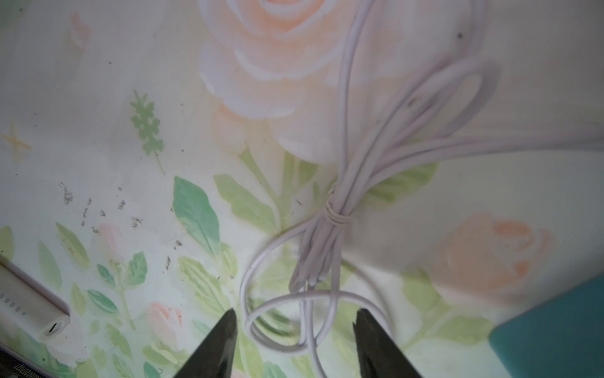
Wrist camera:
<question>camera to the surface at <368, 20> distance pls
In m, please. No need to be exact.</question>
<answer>Approx. 0.09 m.</answer>
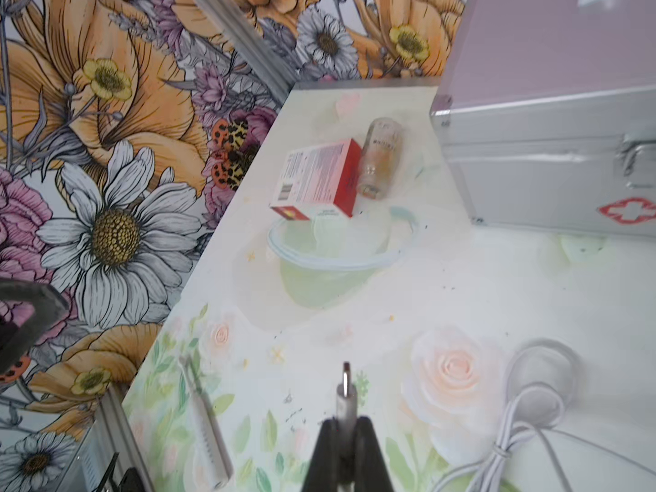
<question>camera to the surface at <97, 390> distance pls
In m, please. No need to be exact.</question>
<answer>Approx. 0.64 m.</answer>
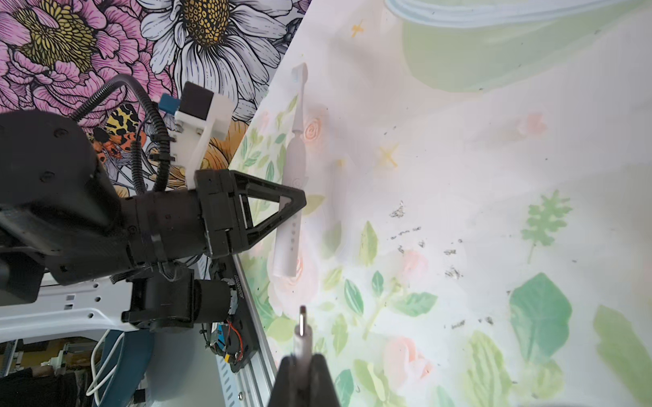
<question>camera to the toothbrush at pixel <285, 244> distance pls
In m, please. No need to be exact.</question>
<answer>Approx. 0.29 m.</answer>
